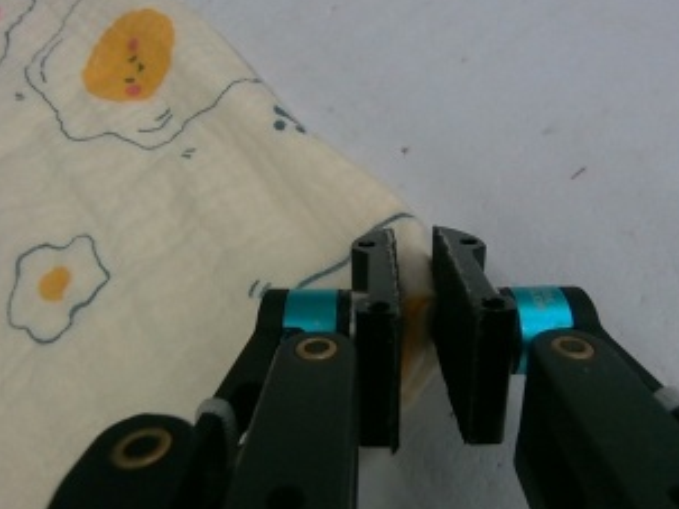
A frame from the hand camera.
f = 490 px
Question: Quick check: how far is the surface at x=469, y=377 from the surface at x=393, y=496? [inches] Answer in JSON.
Answer: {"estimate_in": 1.4}

Question: The surface at x=393, y=496 is how far from the camera? [inches] Answer in JSON.
Answer: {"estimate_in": 3.8}

Question: Compare the depth of the surface at x=205, y=66 and the surface at x=422, y=474; which is closer to the camera? Answer in JSON.
Answer: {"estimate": "surface at x=422, y=474"}

Question: Work out how far the surface at x=422, y=167 is from the surface at x=422, y=474. [inches] Answer in JSON.
Answer: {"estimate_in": 2.9}

Question: I need to know which of the surface at x=469, y=377 and the surface at x=198, y=16 is farther from the camera. Answer in JSON.
Answer: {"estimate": "surface at x=198, y=16"}

Question: Find which of the surface at x=422, y=167 and the surface at x=61, y=169 lies farther from the camera. Answer in JSON.
Answer: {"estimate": "surface at x=61, y=169"}

